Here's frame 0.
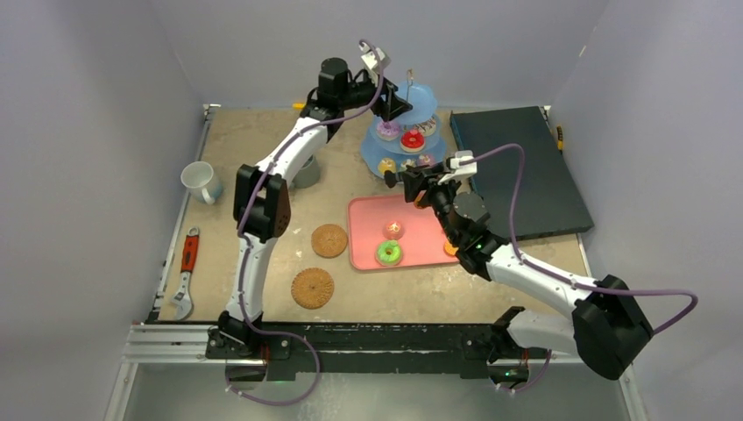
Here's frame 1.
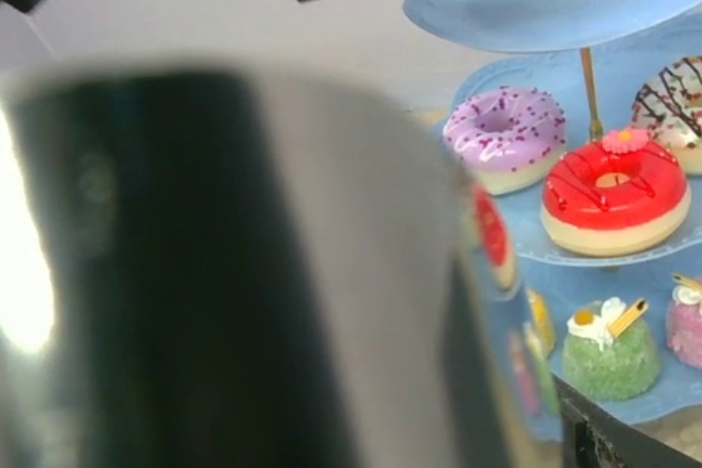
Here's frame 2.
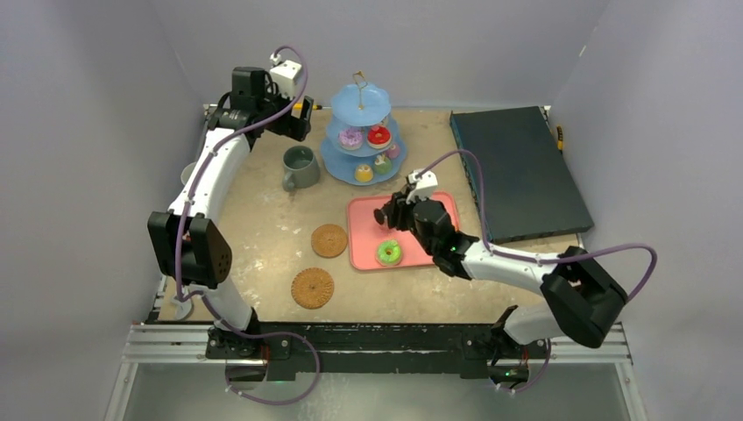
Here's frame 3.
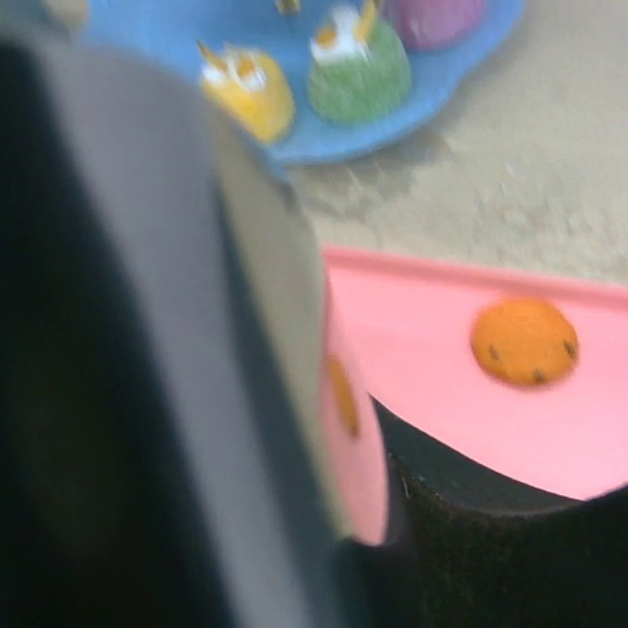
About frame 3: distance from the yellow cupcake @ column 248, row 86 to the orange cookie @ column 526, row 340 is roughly 0.181 meters
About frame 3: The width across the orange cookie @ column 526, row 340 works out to 0.044 meters.
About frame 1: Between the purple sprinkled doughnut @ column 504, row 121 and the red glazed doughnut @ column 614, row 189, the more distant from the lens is the purple sprinkled doughnut.
